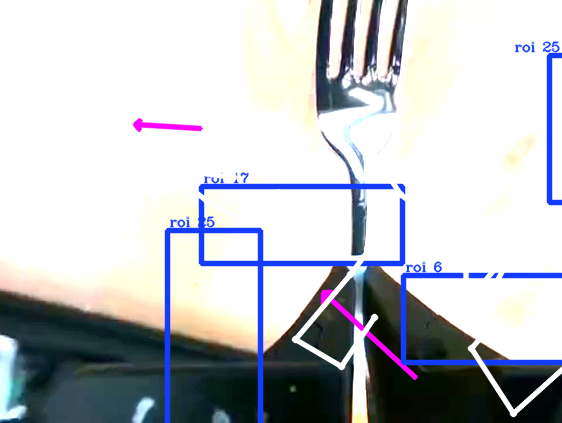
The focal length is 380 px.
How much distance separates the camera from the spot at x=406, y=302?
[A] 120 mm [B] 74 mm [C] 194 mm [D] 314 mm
B
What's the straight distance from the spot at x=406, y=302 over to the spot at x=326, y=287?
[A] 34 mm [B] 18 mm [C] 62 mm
B
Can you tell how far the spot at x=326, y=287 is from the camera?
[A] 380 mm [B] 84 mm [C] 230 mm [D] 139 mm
B
